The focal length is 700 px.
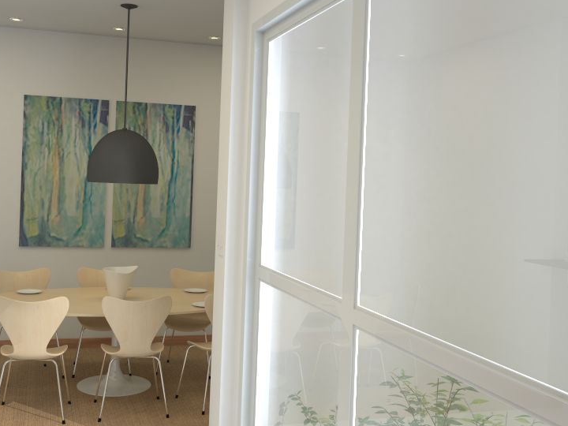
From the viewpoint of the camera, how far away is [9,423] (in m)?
4.88

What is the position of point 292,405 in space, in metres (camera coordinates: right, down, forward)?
(0.04, 0.97, 3.57)

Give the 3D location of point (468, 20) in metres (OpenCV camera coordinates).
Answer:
(0.57, -0.59, 2.17)

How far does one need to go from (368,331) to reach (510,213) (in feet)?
3.20

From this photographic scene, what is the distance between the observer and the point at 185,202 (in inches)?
288

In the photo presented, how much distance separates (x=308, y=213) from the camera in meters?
3.42

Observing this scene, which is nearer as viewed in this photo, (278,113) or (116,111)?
(278,113)

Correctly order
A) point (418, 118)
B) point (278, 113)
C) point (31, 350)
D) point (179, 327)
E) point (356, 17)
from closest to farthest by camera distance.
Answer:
point (418, 118) < point (356, 17) < point (278, 113) < point (31, 350) < point (179, 327)

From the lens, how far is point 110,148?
218 inches

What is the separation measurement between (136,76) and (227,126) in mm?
3156

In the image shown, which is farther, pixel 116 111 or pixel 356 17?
pixel 116 111

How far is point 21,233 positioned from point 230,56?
3594 millimetres

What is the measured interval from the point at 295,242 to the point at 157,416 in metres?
2.32

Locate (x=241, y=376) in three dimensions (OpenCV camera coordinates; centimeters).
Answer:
(-25, 98, 420)

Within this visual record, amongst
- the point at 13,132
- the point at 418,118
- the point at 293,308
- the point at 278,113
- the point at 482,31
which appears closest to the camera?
the point at 482,31

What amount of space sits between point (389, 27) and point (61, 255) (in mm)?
5161

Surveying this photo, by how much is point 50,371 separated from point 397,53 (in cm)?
482

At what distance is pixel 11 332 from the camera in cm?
483

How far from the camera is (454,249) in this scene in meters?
2.23

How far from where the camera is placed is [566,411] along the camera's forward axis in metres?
1.75

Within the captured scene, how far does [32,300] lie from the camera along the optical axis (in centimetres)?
559

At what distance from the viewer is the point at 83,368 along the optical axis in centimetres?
632

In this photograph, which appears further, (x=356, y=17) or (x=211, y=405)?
(x=211, y=405)
